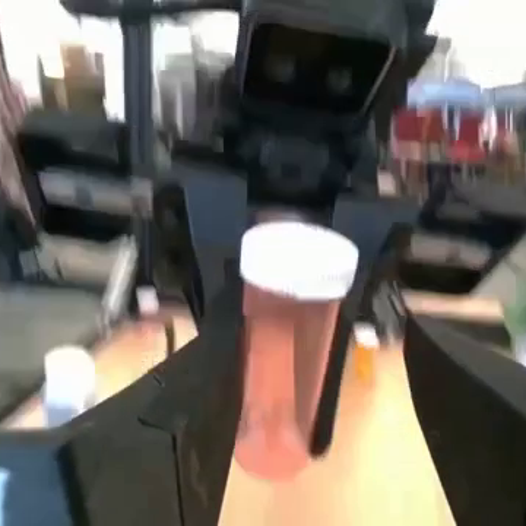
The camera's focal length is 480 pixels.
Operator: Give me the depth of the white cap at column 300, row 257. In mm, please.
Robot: The depth is 104 millimetres.
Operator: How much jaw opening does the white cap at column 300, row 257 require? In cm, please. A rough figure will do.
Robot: 3 centimetres
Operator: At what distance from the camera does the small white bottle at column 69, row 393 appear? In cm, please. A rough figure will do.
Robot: The camera is 43 centimetres from the small white bottle at column 69, row 393.
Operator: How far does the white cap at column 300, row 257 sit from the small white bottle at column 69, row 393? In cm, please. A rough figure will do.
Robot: I get 40 centimetres.
